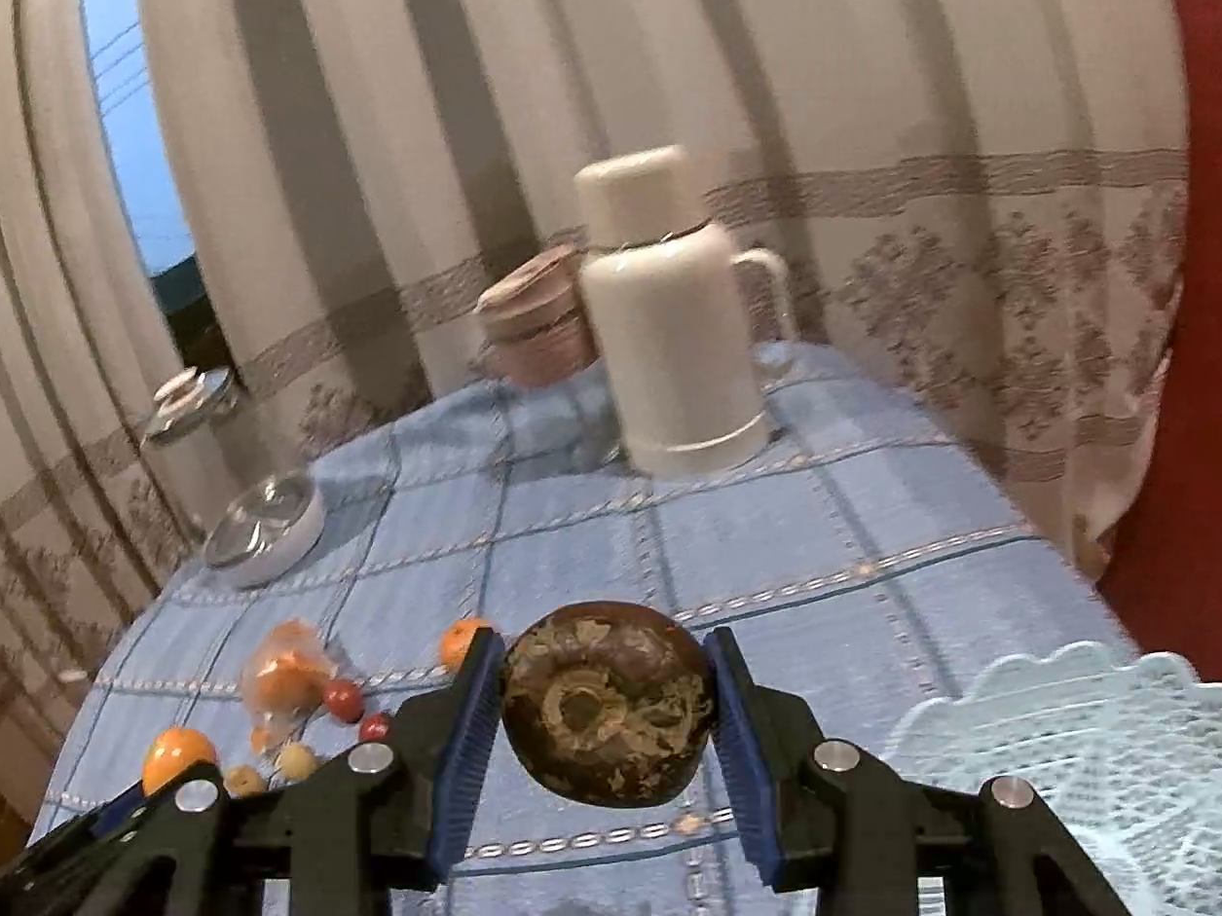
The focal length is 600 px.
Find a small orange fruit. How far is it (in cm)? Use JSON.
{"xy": [179, 747], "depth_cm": 19.8}
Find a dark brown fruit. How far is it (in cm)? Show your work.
Position in the image: (607, 693)
Edge pixels: (503, 704), (713, 704)
Size in the image = 713 − 503 = 210 px
Real size ≈ 3.9 cm
Distance from the camera = focal length × real size / size in the image = 600 × 3.9 / 210 = 11.1 cm
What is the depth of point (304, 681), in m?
0.347
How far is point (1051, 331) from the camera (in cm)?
58.7
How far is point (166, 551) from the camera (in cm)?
65.9
